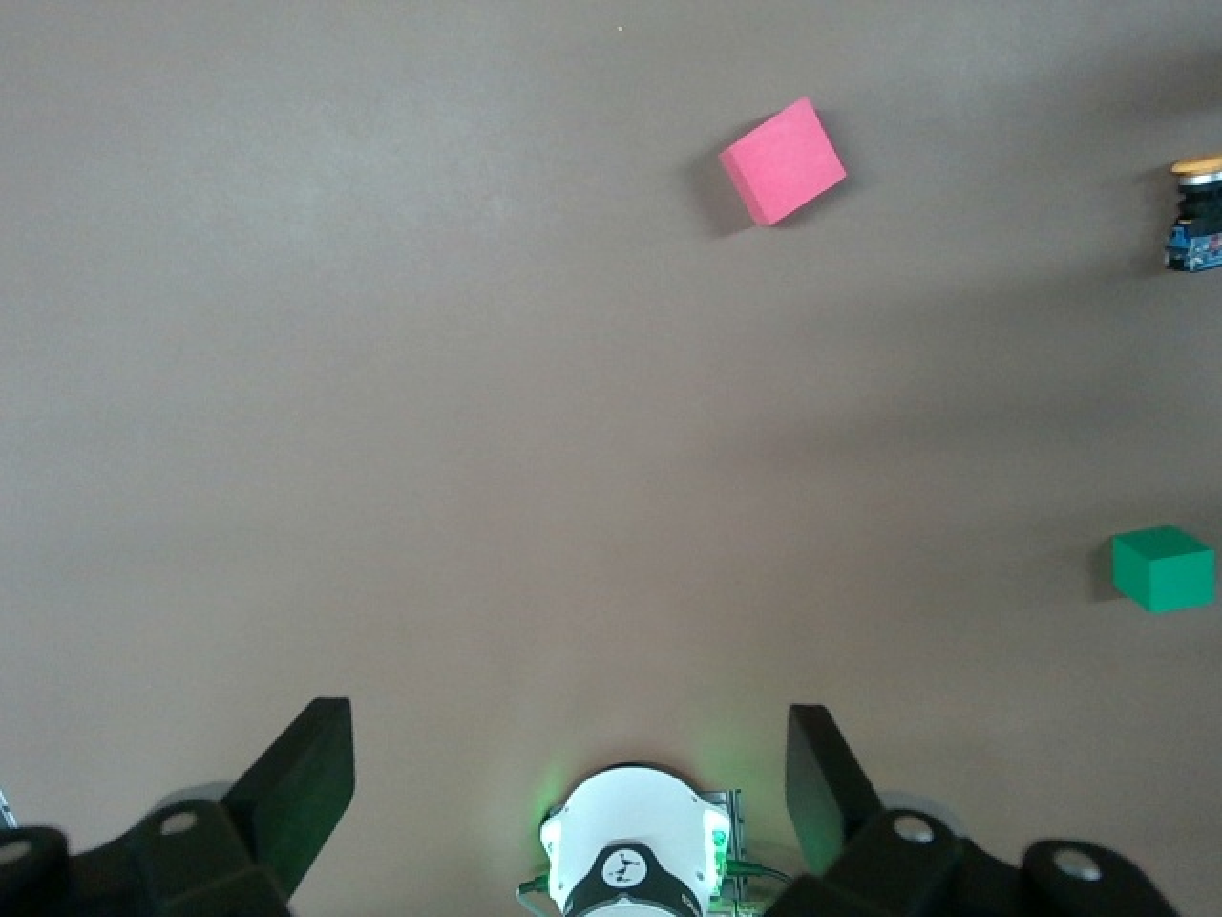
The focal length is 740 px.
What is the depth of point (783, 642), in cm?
67.9
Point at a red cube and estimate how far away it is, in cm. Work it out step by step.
Location: (783, 163)
Endpoints: (758, 125), (808, 201)
Span in the image = sqrt((808 - 758)^2 + (201 - 125)^2) = 91 px
Actual span: about 6.1 cm
Distance from the camera = focal length * actual span / span in the image = 740 * 6.1 / 91 = 49.6 cm
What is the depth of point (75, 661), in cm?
70.9
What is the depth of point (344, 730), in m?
0.147
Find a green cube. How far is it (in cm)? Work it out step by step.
Location: (1161, 570)
Endpoints: (1158, 528), (1169, 611)
Span in the image = sqrt((1169 - 1158)^2 + (611 - 528)^2) = 84 px
Actual span: about 7.0 cm
Distance from the camera = focal length * actual span / span in the image = 740 * 7.0 / 84 = 61.7 cm
